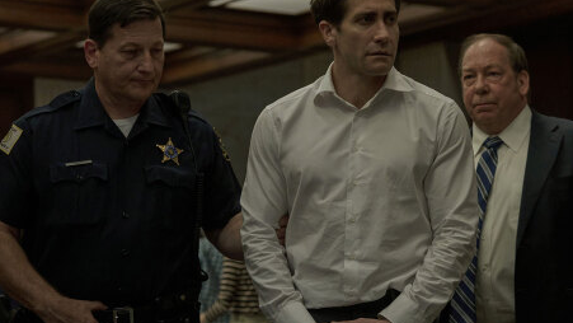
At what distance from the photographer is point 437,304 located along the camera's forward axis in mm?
2433

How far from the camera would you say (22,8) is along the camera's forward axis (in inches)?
381

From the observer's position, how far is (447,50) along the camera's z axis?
1052 centimetres

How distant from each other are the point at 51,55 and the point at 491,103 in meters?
8.97

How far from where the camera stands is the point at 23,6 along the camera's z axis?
970cm

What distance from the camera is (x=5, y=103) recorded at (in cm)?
1227

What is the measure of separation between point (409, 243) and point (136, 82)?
0.76 metres

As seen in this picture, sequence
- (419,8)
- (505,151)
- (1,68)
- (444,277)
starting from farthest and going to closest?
(1,68) → (419,8) → (505,151) → (444,277)

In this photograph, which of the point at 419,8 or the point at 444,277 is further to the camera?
the point at 419,8

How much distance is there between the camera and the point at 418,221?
2.53 metres

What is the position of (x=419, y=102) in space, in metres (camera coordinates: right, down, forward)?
(0.29, -0.13, 2.63)

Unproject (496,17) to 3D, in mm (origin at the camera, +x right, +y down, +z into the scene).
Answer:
(1753, -1206, 10213)

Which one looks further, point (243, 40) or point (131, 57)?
point (243, 40)

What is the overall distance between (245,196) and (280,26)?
8185 mm

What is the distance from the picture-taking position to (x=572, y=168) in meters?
3.21

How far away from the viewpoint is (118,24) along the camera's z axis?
2.81 metres

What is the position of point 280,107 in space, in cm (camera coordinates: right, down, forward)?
(-1, -12, 271)

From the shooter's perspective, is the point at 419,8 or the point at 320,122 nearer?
the point at 320,122

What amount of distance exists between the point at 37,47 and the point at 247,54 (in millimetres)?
1923

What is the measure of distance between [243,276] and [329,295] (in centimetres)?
321

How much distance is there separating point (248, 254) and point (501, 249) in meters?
0.87

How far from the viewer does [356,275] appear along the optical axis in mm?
2471

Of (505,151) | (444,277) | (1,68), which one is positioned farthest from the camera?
(1,68)
